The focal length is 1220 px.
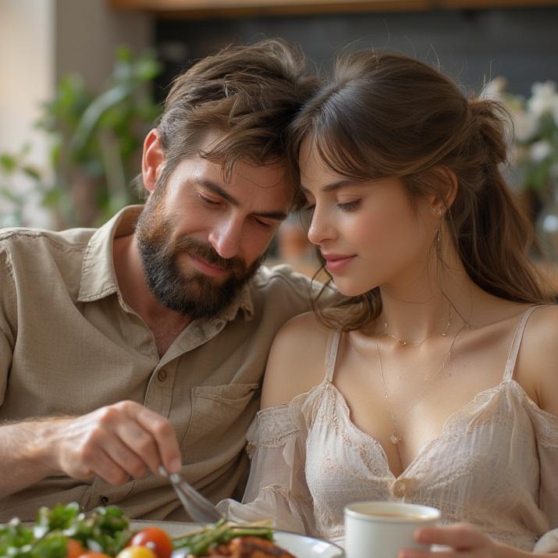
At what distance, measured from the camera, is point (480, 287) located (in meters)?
2.06

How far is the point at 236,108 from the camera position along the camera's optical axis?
2.04 metres

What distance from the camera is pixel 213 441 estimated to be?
82.0 inches

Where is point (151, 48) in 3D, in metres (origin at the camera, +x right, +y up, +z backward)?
(-0.53, 0.96, -5.11)

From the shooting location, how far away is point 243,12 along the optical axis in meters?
4.92

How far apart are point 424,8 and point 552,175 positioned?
3.07ft

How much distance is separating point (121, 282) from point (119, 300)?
3.8 inches

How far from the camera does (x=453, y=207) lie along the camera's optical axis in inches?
79.6

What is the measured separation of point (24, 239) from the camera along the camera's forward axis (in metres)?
2.13

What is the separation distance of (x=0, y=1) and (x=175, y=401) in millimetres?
2942

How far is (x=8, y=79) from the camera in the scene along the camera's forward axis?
15.1 feet

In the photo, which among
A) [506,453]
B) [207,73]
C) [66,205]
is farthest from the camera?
[66,205]

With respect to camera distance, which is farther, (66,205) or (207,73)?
(66,205)

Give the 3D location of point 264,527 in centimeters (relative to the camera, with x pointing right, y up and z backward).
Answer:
(-2, -32, -158)

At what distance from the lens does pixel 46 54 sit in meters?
4.53

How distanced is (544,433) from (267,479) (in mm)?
450

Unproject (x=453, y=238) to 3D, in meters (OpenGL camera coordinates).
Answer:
(0.29, 0.07, -2.04)

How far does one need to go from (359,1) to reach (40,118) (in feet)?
4.18

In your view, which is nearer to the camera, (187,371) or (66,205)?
(187,371)

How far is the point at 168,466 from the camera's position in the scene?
1.55 meters

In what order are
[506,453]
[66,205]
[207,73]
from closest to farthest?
[506,453]
[207,73]
[66,205]

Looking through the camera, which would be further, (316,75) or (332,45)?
(332,45)

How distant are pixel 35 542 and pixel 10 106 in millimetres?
3329
